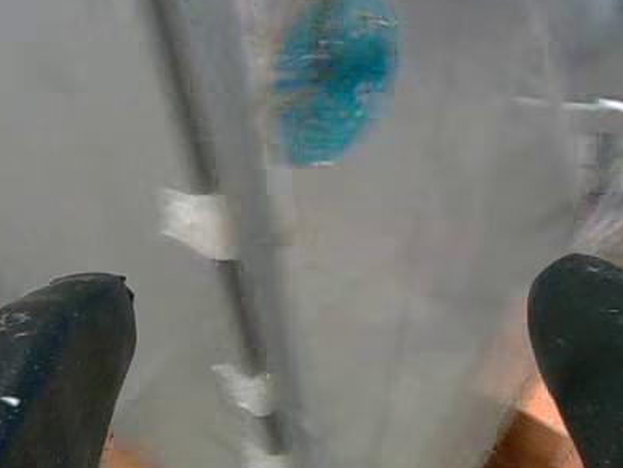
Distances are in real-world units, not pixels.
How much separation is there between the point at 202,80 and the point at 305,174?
0.07m

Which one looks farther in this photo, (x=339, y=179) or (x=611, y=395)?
(x=339, y=179)

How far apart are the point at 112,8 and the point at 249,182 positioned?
87 mm

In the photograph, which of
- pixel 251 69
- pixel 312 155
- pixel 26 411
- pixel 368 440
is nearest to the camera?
pixel 26 411

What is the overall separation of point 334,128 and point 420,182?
9.8 cm

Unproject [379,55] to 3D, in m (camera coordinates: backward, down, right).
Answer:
(-0.297, -0.080, 0.030)

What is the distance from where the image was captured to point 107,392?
0.294 feet

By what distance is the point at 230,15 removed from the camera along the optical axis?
23.2 cm

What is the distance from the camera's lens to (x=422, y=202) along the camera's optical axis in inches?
15.15

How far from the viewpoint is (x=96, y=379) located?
0.08 metres

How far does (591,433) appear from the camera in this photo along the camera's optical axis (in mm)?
85

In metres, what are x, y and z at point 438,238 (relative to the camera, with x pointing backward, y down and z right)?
(-0.421, 0.004, 0.081)

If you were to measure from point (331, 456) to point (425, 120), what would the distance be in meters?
0.22

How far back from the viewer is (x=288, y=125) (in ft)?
0.88

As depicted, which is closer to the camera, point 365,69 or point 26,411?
point 26,411

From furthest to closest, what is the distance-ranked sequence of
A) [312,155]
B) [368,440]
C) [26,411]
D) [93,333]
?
[368,440] → [312,155] → [93,333] → [26,411]

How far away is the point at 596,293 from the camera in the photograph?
88 mm

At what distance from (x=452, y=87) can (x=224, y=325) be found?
0.18 m

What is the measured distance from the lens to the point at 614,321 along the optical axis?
0.08 m

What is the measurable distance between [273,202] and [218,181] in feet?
0.08

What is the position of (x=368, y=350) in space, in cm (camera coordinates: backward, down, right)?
(-39.9, 7.2, 3.4)

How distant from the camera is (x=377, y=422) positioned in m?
0.45

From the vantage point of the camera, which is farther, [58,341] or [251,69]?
[251,69]
